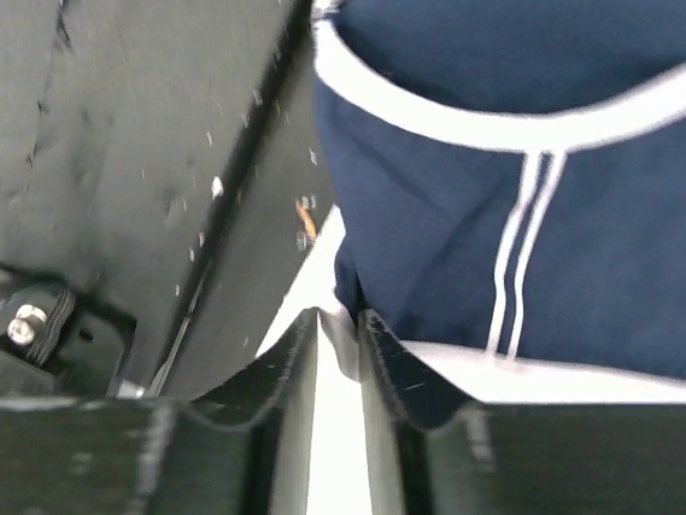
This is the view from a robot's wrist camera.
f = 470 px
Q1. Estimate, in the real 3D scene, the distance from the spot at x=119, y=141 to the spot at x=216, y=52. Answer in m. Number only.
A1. 0.044

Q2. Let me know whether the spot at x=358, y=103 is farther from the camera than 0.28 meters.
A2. no

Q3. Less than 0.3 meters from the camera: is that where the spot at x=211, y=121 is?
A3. yes

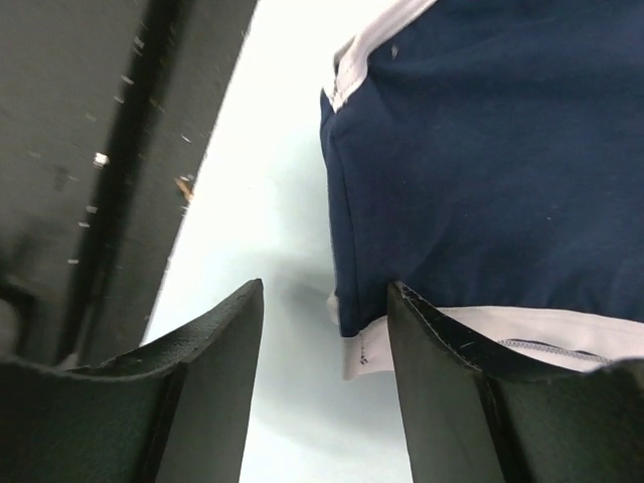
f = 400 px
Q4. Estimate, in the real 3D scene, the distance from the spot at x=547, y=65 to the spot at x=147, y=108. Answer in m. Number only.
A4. 0.155

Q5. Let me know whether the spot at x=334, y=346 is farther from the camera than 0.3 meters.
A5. no

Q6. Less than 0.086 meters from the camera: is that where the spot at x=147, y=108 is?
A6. no

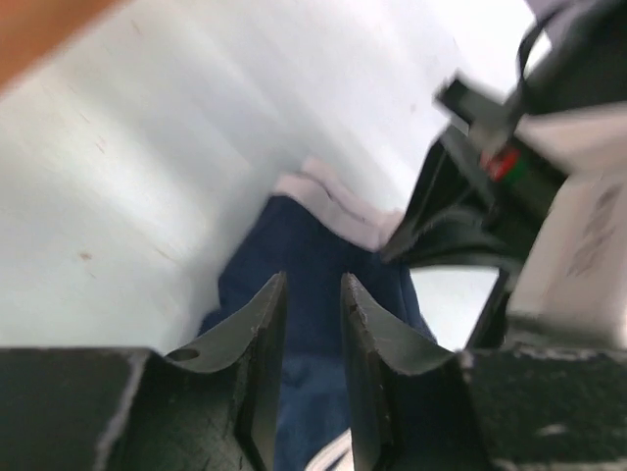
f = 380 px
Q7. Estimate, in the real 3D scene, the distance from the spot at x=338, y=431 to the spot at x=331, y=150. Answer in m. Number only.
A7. 0.185

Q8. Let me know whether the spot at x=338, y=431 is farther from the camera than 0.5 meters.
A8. no

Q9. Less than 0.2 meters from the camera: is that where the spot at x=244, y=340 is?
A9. yes

